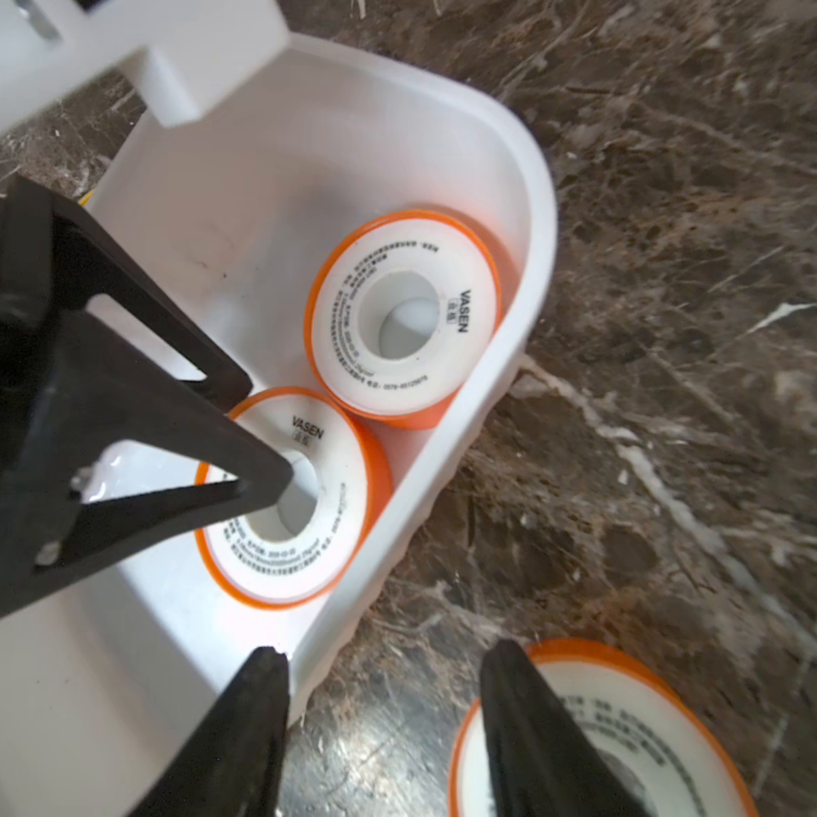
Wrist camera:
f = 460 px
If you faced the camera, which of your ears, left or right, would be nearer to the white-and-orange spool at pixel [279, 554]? right
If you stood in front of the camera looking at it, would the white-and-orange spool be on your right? yes
